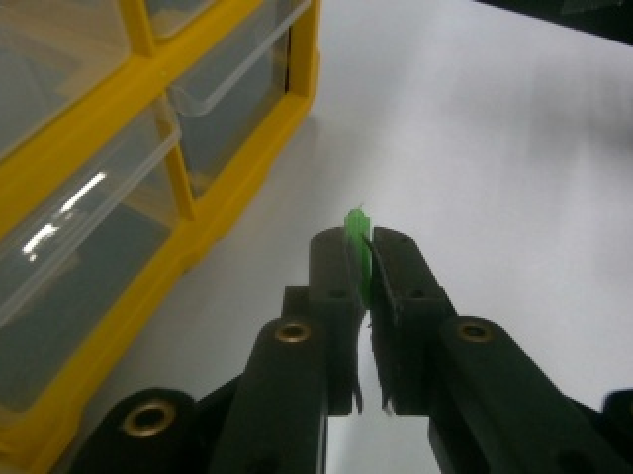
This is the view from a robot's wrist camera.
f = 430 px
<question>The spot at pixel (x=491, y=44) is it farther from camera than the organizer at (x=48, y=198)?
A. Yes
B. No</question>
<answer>A</answer>
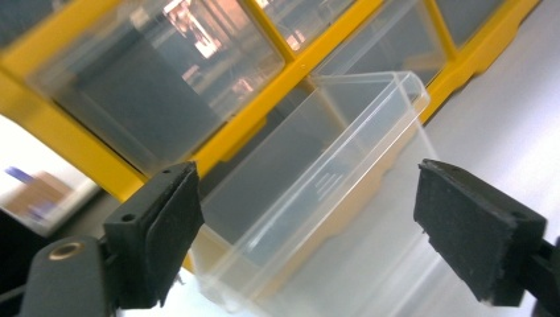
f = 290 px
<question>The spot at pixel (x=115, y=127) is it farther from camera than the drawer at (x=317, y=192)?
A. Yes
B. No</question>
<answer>A</answer>
